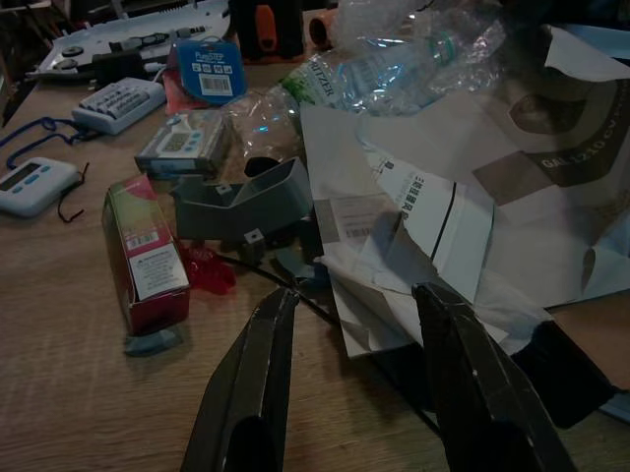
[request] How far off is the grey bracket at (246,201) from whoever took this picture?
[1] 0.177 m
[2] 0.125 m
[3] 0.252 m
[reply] 3
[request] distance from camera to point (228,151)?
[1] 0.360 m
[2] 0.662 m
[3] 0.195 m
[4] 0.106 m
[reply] 1
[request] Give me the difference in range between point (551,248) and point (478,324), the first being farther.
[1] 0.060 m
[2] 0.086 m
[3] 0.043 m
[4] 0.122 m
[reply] 4
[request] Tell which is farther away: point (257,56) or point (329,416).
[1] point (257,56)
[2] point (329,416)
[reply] 1
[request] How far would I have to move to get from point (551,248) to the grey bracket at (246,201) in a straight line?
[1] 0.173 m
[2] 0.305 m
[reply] 1
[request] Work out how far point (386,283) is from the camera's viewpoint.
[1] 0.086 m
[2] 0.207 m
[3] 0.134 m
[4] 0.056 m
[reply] 2
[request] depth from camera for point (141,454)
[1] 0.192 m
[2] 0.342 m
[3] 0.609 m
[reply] 1
